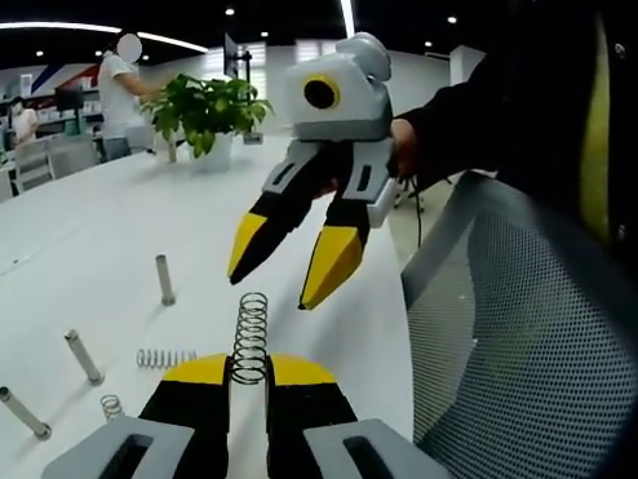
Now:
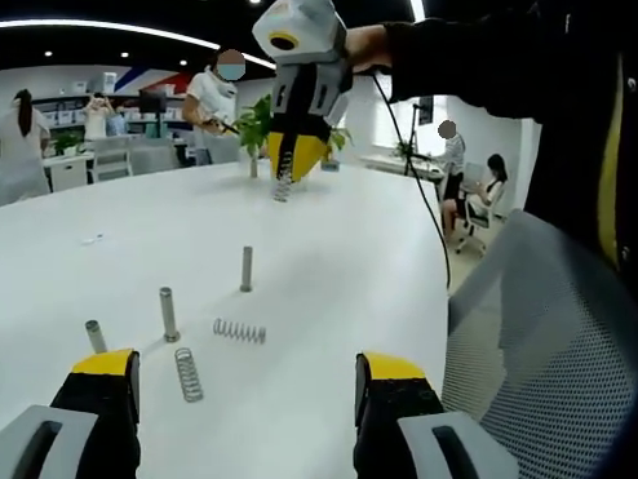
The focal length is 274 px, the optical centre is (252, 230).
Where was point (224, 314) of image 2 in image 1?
[148, 339]
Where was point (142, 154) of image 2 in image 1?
[63, 154]
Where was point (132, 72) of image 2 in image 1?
[48, 71]
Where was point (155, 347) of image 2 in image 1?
[82, 394]
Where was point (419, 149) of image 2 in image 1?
hidden
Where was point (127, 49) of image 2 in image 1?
[41, 47]
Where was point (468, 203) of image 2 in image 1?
hidden
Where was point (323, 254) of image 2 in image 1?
hidden
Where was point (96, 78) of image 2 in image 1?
[12, 82]
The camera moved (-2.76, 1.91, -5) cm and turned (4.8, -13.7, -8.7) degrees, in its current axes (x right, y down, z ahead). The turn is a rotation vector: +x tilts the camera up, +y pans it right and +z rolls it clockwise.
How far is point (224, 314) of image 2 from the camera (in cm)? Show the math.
Same point in image 1: (148, 339)
Lens distortion: too large to triangulate
Estimated depth ≈ 29.9 cm
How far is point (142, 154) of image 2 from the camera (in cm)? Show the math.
Same point in image 1: (63, 154)
Lens distortion: too large to triangulate
Estimated depth ≈ 275.1 cm
